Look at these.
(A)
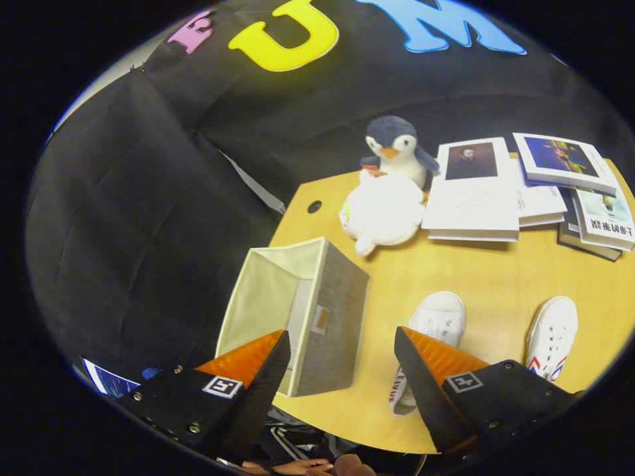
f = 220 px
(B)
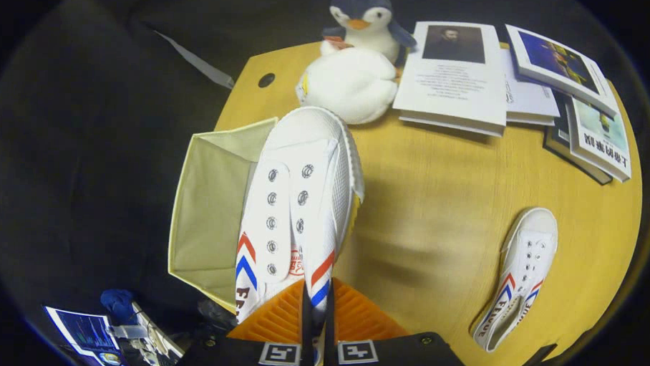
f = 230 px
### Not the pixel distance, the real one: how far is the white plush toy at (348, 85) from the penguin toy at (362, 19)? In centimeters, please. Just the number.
13.4

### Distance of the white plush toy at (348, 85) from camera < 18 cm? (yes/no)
No

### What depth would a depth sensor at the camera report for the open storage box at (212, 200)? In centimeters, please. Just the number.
40.0

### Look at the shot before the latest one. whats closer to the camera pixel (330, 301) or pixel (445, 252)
pixel (330, 301)

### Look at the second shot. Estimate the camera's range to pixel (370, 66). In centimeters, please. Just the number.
32.6

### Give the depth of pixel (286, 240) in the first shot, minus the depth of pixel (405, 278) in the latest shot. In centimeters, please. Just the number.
38.1

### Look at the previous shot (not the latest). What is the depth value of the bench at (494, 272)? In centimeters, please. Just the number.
27.2

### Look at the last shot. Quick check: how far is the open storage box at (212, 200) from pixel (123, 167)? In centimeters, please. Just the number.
65.9

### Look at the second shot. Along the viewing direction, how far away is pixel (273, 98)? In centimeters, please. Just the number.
56.6

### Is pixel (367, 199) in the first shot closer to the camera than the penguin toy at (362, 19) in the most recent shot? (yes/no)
No

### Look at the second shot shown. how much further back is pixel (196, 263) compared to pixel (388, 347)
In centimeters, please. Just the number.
29.0

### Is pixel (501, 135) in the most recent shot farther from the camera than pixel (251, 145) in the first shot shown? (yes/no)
No

